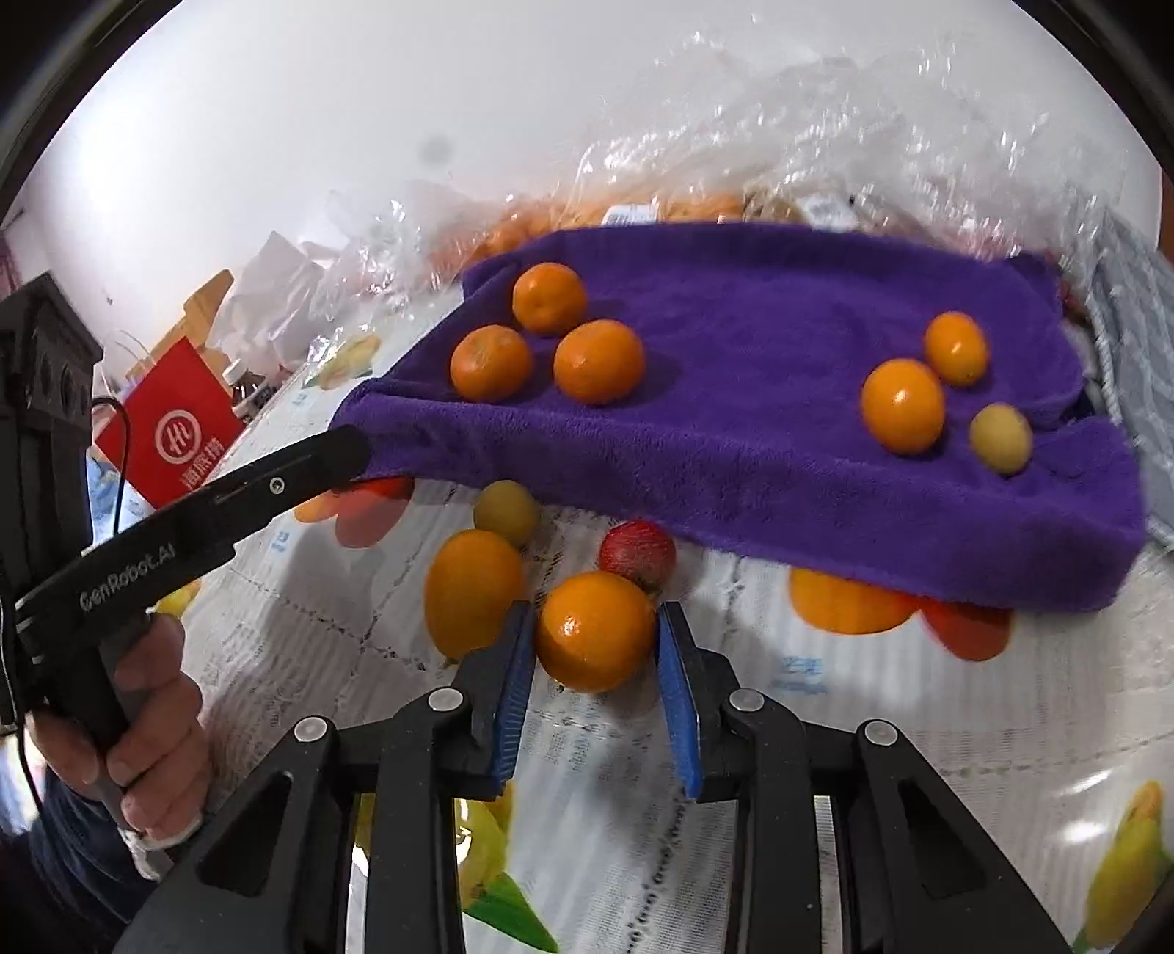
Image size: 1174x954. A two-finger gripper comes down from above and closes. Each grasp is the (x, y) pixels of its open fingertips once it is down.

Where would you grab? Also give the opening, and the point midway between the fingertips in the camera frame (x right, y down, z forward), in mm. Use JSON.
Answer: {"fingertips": [[547, 398], [663, 374]], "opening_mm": 53, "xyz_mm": [4, -50, 196]}

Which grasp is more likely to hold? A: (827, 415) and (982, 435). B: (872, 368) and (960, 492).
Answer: B

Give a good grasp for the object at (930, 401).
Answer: [[831, 401], [963, 449]]

